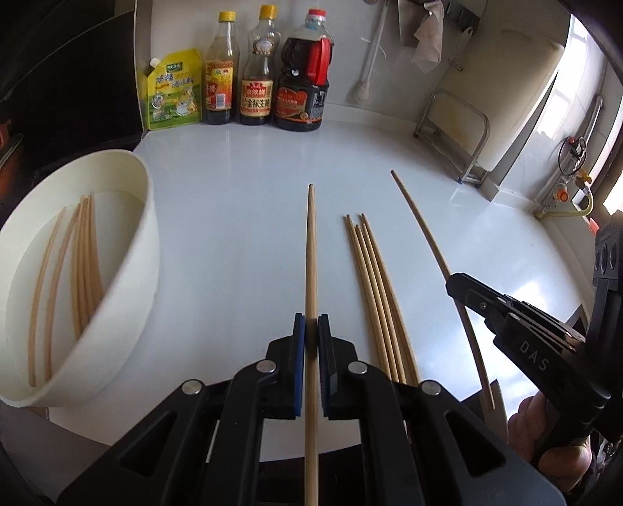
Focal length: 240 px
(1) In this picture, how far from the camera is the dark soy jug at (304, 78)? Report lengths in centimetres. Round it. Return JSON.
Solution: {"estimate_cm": 34}
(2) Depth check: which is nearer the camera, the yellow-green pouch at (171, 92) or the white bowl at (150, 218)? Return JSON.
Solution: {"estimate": "white bowl"}
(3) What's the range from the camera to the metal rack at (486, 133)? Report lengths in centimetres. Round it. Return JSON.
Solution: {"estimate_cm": 32}
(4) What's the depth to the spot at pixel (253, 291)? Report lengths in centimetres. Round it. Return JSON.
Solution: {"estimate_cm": 21}
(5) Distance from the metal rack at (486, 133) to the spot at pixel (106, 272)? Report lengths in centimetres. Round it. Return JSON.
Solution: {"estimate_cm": 62}
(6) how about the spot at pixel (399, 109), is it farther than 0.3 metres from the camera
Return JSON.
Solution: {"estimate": true}
